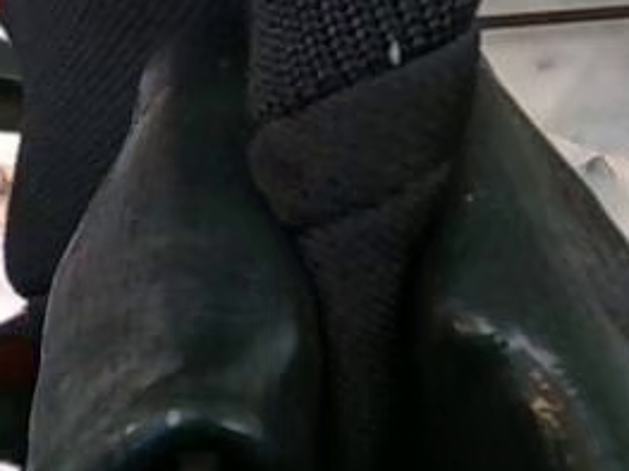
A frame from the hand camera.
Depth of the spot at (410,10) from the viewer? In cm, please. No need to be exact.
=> around 6 cm
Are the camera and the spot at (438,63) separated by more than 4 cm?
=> yes
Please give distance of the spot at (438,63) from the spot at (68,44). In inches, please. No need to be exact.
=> around 3 in
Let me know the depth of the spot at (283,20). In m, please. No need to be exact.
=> around 0.06 m
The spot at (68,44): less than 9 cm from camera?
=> no
